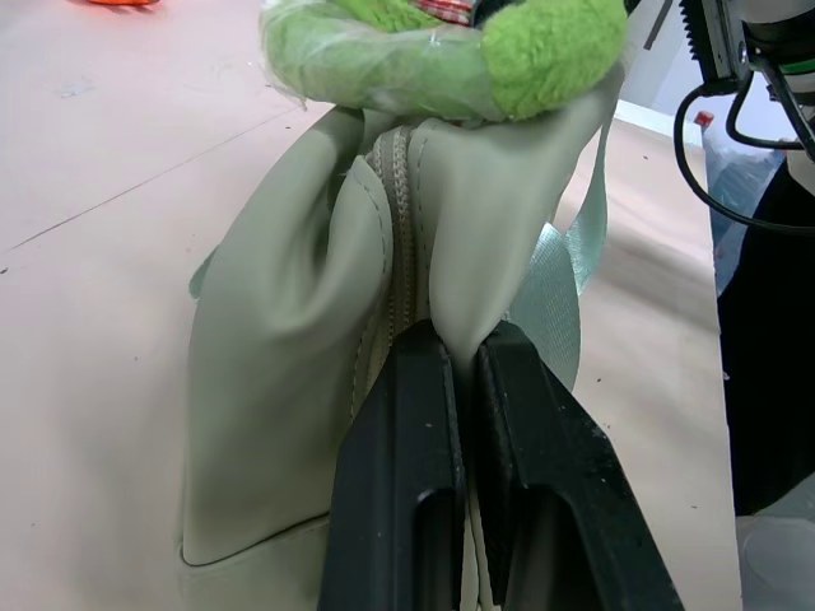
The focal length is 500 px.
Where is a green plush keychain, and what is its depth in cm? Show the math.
Location: (386, 56)
Opposite edges: (268, 60), (615, 60)
Size in the image = 615 - 268 = 347 px
Actual size ≈ 7.3 cm
Distance from the camera = focal length × actual size / size in the image = 500 × 7.3 / 347 = 10.5 cm
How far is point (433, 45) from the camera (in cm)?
9.3
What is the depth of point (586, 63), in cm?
8.9
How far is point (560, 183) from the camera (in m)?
0.095
